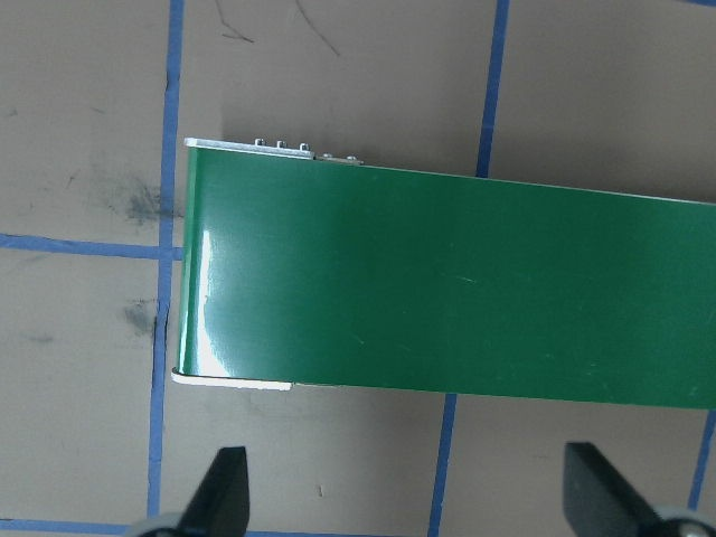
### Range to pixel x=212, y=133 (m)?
Around 0.393 meters.

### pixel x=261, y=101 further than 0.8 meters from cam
no

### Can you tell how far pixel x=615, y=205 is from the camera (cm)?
Somewhere near 35.6 centimeters.

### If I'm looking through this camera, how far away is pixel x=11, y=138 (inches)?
Somewhere near 15.0 inches.

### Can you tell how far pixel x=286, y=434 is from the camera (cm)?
I'd say 43.4 centimeters.

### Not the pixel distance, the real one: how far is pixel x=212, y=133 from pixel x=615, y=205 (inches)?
About 11.7 inches, straight-line.

